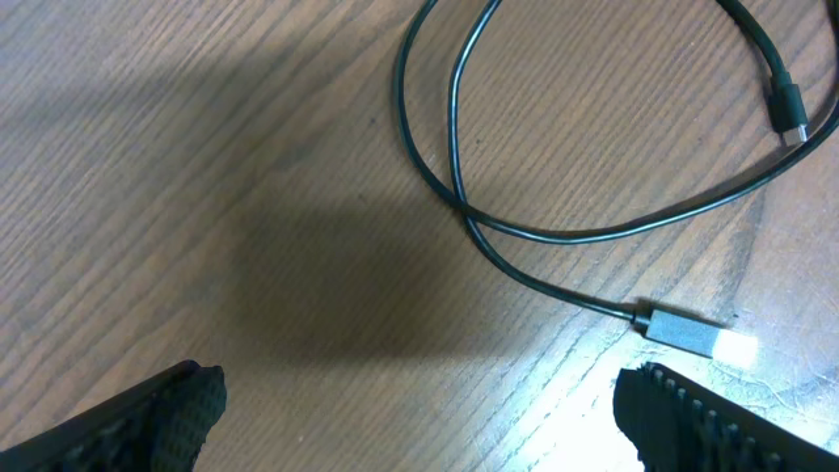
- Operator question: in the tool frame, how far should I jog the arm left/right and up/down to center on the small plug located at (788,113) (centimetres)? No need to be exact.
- right: 16 cm, then up: 4 cm
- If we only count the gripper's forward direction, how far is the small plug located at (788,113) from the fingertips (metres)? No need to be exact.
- 0.12 m
